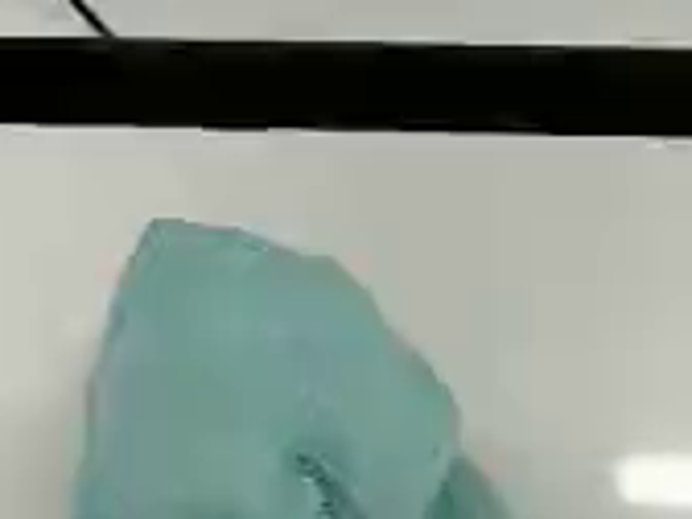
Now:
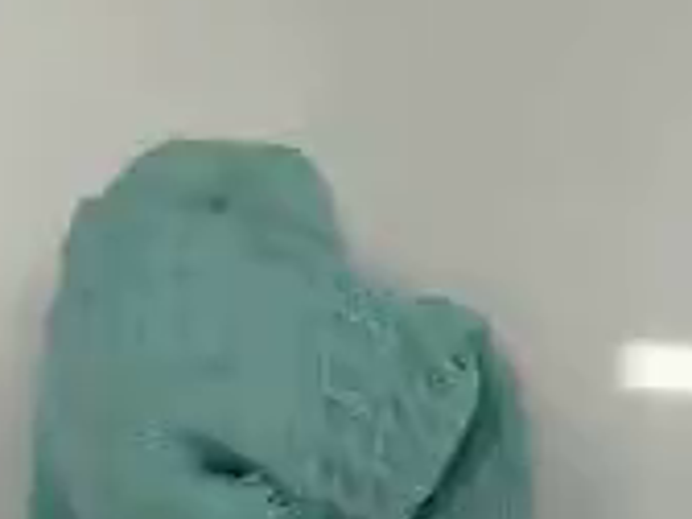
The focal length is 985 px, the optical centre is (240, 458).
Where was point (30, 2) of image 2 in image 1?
[50, 187]
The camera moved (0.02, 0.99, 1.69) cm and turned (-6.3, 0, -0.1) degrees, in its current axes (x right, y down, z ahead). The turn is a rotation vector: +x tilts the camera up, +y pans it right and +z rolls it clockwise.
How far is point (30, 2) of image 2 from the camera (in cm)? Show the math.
Match in image 1: (50, 187)
Lens distortion: small
Without the rotation = (50, 187) rotated by (6.3, 0, 0.1) degrees = (43, 66)
Disparity in y = 66 - 2 = 64 px
Pixels from centre = 66 - 458 = -392 px
Depth = (focal length · move down - pixels from centre · move ahead) / disparity = (985 · 0.99 - (-392) · 1.69) / 64 = (975.15 - (-662.48)) / 64 = 1637.63 / 64 = 25.6 cm
